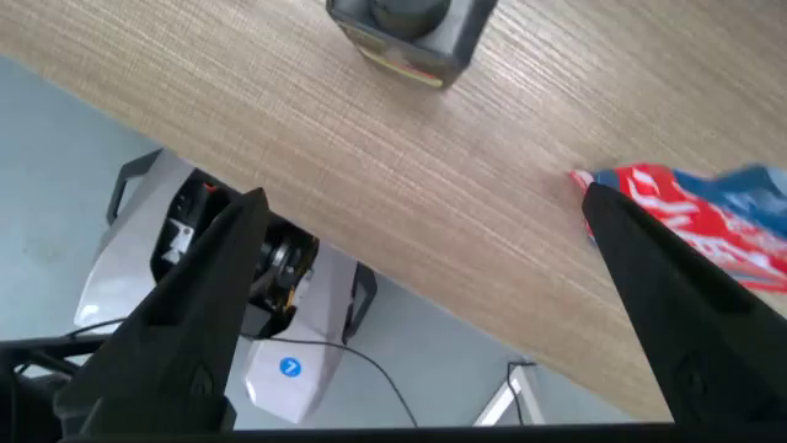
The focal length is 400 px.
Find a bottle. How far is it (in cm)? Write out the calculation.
Location: (406, 30)
Edge pixels: (374, 20), (442, 20)
Size in pixels = 442 - 374 = 68 px
Physical size: about 2.6 cm
Depth = focal length * physical size / size in pixels = 400 * 2.6 / 68 = 15.3 cm
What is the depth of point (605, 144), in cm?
25.8
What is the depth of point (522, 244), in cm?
27.7
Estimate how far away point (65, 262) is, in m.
1.103
